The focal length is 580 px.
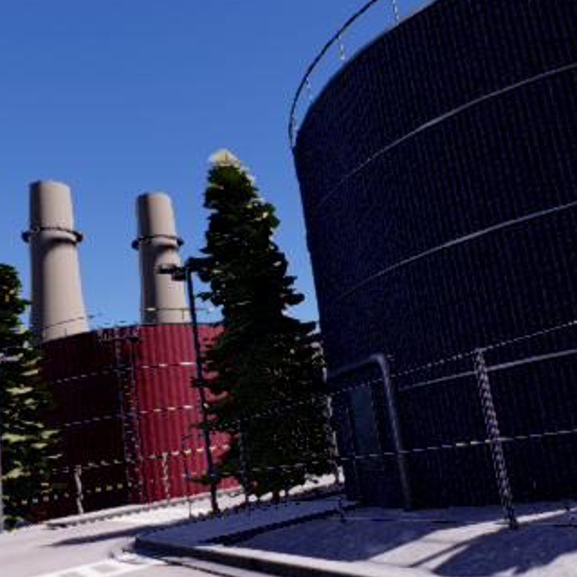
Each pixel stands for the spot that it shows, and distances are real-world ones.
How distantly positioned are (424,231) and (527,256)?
2703 millimetres

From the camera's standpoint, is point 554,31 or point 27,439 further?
point 27,439

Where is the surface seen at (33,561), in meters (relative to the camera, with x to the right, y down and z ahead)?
(-7.58, 8.29, 17.82)

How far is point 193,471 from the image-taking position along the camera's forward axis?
1580 inches

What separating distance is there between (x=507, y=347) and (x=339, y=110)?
28.2 feet

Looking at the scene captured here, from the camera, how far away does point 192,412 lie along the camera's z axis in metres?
41.4

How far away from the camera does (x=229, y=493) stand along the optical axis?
35.1 m

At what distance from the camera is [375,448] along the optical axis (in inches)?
581

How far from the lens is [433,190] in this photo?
14.0 metres

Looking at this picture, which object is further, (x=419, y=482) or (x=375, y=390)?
(x=375, y=390)

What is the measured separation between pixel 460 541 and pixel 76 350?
37150 mm

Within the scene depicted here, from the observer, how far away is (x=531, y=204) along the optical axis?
490 inches

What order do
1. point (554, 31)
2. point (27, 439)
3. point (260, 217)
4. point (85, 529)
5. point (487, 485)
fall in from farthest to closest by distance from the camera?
1. point (27, 439)
2. point (85, 529)
3. point (260, 217)
4. point (554, 31)
5. point (487, 485)

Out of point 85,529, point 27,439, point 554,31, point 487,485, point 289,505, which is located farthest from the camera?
point 27,439

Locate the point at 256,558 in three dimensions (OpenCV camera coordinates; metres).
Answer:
(-0.52, 4.75, 9.92)

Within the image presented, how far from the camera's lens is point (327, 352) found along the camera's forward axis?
1899 centimetres

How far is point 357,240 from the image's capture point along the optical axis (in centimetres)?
1608

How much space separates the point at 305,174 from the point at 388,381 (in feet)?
27.6

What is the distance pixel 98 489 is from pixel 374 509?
26.2 meters

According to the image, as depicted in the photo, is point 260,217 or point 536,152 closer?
point 536,152

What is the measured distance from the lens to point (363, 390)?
1532 cm

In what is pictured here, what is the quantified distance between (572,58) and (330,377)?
402 inches

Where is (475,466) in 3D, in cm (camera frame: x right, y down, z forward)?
(427, 404, 1241)
